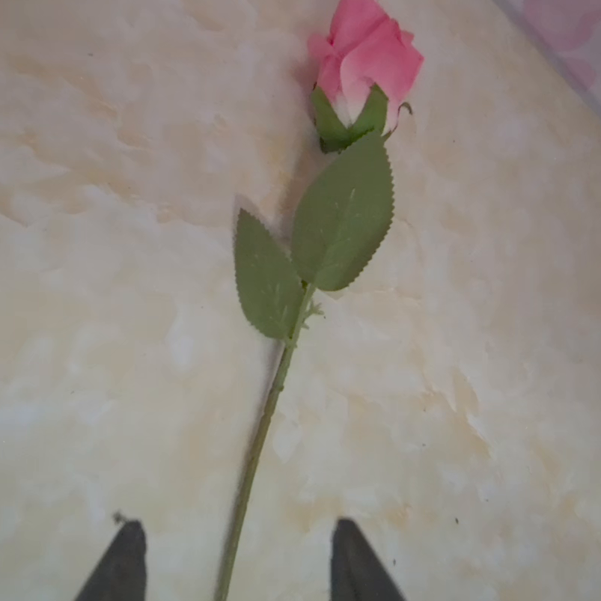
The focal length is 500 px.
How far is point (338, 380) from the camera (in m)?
0.249
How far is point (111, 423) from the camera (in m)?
0.205
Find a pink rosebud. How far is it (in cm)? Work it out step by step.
Location: (367, 54)
Edges: (331, 103), (400, 29)
Size in the image = sqrt((400 - 331)**2 + (103 - 29)**2) = 101 px
Actual size ~ 4.7 cm
Depth = focal length * actual size / size in the image = 500 * 4.7 / 101 = 23.3 cm
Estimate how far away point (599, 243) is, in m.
0.343
